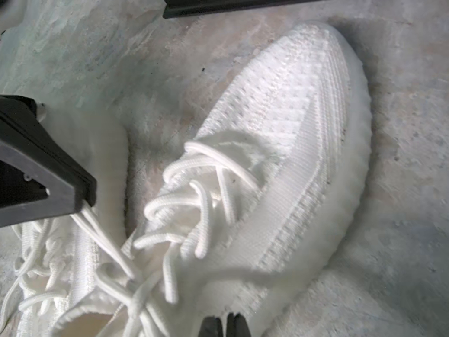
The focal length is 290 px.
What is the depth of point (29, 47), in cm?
45.3
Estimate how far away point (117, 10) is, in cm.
33.7
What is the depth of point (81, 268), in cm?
18.6
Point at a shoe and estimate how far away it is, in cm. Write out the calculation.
Position in the image: (242, 230)
Edge pixels: (164, 183), (280, 312)
Span in the image = √((280 − 164)² + (312 − 183)²) = 173 px
Physical span ≈ 8.1 cm
Distance = focal length × physical span / span in the image = 290 × 8.1 / 173 = 13.6 cm
